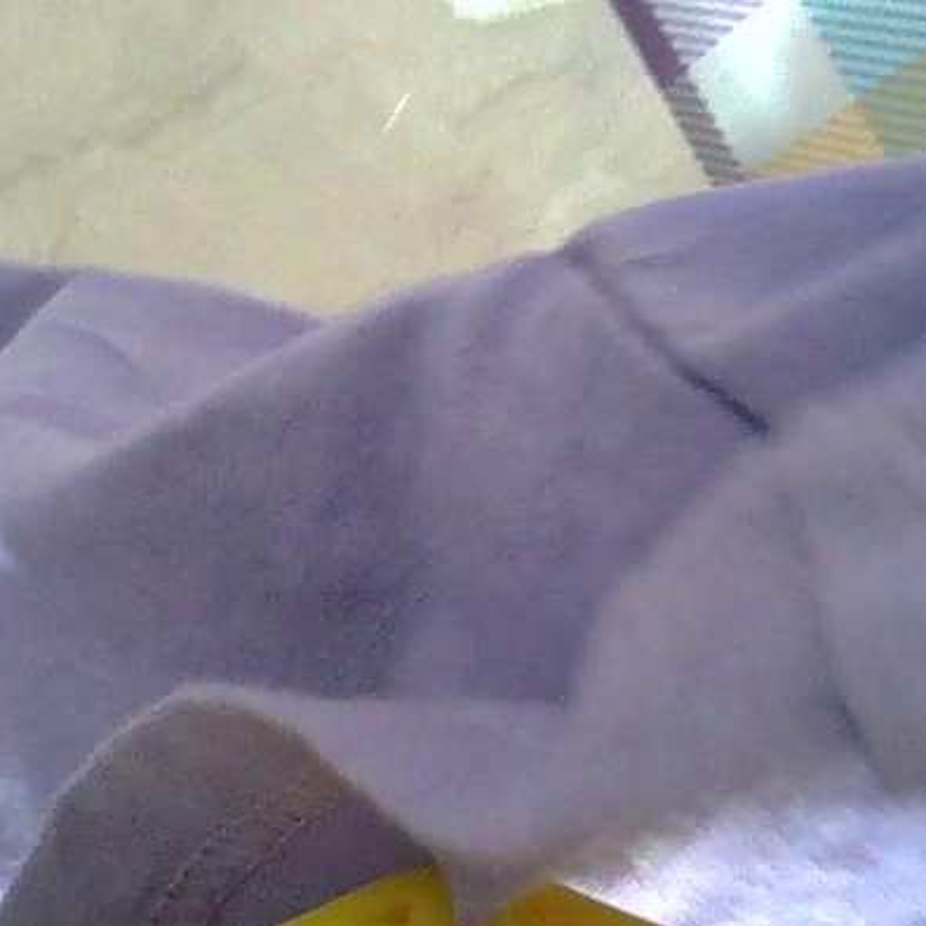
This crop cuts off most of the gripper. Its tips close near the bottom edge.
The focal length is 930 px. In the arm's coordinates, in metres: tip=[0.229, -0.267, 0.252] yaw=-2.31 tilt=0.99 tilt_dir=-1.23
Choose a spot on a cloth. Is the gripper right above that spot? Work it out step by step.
Cloth: pixel (729, 565)
Going straight down, the gripper lands at: (464, 916)
Offset right in the picture: about 0.006 m
Offset up in the picture: about 0.029 m
Picture right, in the arm's axes = (cos(yaw), sin(yaw)) = (cos(-2.31), sin(-2.31)) = (-0.674, -0.739)
Picture up, in the arm's axes = (-sin(yaw), cos(yaw)) = (0.739, -0.674)
Move = offset right * picture right + offset up * picture up = 0.006 * (-0.674, -0.739) + 0.029 * (0.739, -0.674) = (0.017, -0.024) m
New position = tip + move = (0.229, -0.267) + (0.017, -0.024) = (0.246, -0.291) m
Distance to move = sqrt(0.017^2 + (-0.024)^2) = 0.029 m
Lined up (within 0.02 m)? 0.029 >= 0.02, so no
